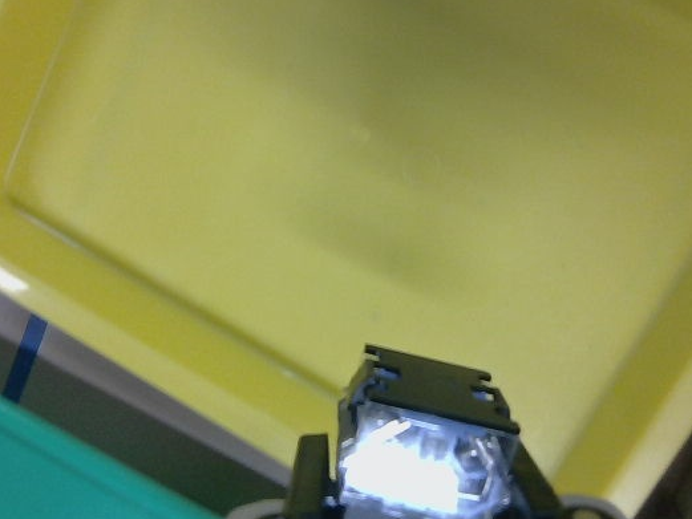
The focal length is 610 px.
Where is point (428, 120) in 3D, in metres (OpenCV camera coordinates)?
(0.033, -0.057, 0.246)

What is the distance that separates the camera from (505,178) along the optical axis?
9.61 inches

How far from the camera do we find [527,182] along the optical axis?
24.3cm

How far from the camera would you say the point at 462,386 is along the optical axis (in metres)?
0.137

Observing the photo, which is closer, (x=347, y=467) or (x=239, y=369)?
(x=347, y=467)

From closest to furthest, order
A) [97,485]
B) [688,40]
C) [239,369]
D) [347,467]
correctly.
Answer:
[347,467], [688,40], [239,369], [97,485]

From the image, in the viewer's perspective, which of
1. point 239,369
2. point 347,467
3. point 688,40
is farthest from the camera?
point 239,369

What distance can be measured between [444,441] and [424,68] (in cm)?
16.8

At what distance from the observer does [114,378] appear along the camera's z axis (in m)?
0.299

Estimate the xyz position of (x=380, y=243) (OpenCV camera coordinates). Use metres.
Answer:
(0.015, -0.007, 0.257)

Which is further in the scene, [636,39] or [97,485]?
[97,485]

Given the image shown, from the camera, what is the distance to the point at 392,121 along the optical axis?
0.249m

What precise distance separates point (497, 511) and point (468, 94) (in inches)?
6.66

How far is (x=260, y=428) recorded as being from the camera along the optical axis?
0.256 metres

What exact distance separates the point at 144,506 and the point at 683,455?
0.787ft

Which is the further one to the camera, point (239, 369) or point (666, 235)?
point (239, 369)

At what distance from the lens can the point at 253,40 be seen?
10.09 inches

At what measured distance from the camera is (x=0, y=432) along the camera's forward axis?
0.994 ft

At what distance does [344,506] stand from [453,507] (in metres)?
0.021

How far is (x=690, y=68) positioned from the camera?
0.739 feet

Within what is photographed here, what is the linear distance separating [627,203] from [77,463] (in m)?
0.273

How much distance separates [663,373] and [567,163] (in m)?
0.089

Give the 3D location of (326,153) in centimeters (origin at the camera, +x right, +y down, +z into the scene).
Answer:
(-0.8, -4.5, 25.6)
